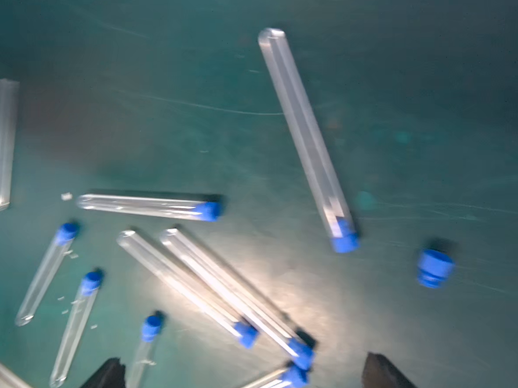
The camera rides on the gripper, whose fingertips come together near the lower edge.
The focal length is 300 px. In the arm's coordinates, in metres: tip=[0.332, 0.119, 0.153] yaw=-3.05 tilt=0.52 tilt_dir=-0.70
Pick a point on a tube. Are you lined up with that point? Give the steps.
Tube: at (324, 183)
Where the gripper would land: (310, 260)
Error right in the picture ~ 0.008 m
Error up in the picture ~ 0.056 m
Picture right, in the arm's axes = (cos(yaw), sin(yaw)) = (cos(-3.05), sin(-3.05)) = (-0.996, -0.091)
Picture up, in the arm's axes = (-sin(yaw), cos(yaw)) = (0.091, -0.996)
Move = error right * picture right + error up * picture up = 0.008 * (-0.996, -0.091) + 0.056 * (0.091, -0.996) = (-0.003, -0.057) m
Target = tip + move = (0.332, 0.119) + (-0.003, -0.057) = (0.329, 0.062) m
Distance to move = sqrt((-0.003)**2 + (-0.057)**2) = 0.057 m
Lined up (within 0.02 m)? 0.057 >= 0.02, so no
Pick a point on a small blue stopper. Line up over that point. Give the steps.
Small blue stopper: at (248, 331)
Where the gripper would land: (310, 260)
Error right in the picture ~ -0.051 m
Error up in the picture ~ -0.062 m
Picture right, in the arm's axes = (cos(yaw), sin(yaw)) = (cos(-3.05), sin(-3.05)) = (-0.996, -0.091)
Picture up, in the arm's axes = (-sin(yaw), cos(yaw)) = (0.091, -0.996)
Move = error right * picture right + error up * picture up = -0.051 * (-0.996, -0.091) + (-0.062) * (0.091, -0.996) = (0.045, 0.066) m
Target = tip + move = (0.332, 0.119) + (0.045, 0.066) = (0.377, 0.185) m
Distance to move = sqrt(0.045**2 + 0.066**2) = 0.080 m
Lined up to begin with (within 0.02 m)? 0.080 >= 0.02, so no
